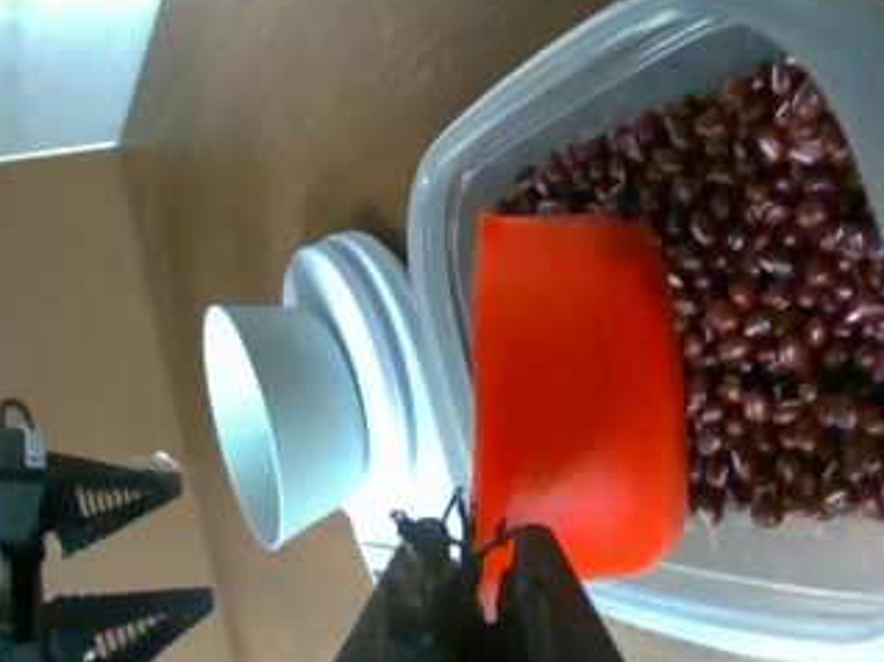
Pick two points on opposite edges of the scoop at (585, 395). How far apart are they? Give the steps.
Actual span ≈ 3.0 cm
Edges: (477, 397), (683, 394)
Apparent span = sqrt((683 - 477)^2 + (397 - 394)^2) = 206 px
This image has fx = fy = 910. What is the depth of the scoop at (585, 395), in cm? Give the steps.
Depth = focal length * actual span / apparent span = 910 * 3.0 / 206 = 13.3 cm
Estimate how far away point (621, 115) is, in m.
0.206
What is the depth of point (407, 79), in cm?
40.8
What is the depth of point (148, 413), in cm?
115.9
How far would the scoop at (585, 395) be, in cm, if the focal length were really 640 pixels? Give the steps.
Depth = focal length * actual span / apparent span = 640 * 3.0 / 206 = 9.3 cm
